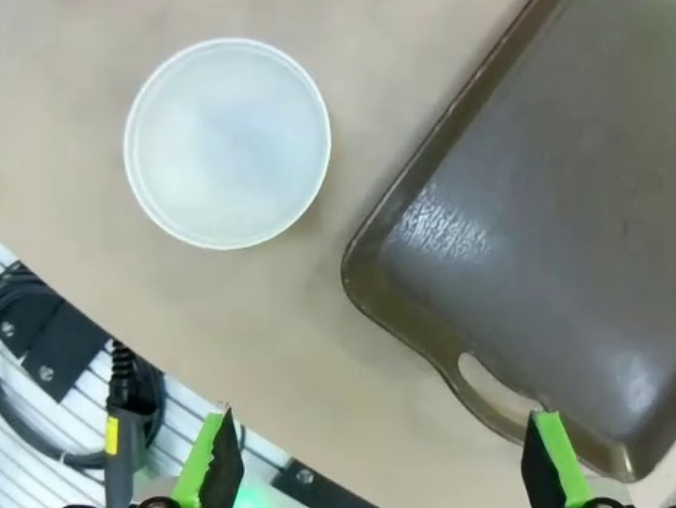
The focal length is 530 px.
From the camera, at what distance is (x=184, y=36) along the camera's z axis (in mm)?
306

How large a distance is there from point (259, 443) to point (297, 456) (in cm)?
16.1

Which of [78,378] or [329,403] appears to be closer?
[329,403]

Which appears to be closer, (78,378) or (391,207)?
(391,207)

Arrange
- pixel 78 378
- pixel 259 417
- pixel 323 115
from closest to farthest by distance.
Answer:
pixel 323 115, pixel 259 417, pixel 78 378

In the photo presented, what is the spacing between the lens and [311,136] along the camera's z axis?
0.302 metres

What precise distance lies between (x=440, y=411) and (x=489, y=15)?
26.6cm

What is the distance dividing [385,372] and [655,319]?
20.0cm

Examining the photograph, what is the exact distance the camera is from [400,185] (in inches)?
11.80

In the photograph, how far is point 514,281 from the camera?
0.325 meters

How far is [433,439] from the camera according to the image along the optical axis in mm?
345

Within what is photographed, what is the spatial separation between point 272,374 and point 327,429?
0.054 meters

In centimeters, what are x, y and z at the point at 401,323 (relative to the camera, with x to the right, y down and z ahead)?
(3.8, 4.2, 31.4)

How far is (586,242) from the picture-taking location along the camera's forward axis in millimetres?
321

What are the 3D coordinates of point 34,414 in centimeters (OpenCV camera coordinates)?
(-33.8, 17.2, 49.3)

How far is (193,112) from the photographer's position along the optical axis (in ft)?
0.973

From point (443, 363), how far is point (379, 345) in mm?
45

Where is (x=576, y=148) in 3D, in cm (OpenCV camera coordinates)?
(15.4, -7.0, 31.2)

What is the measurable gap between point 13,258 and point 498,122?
462mm

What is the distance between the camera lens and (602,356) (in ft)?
1.094

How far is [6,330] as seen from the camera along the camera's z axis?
1.525 ft

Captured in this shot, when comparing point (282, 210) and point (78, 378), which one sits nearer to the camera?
point (282, 210)

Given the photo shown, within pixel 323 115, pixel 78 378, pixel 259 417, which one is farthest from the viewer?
pixel 78 378
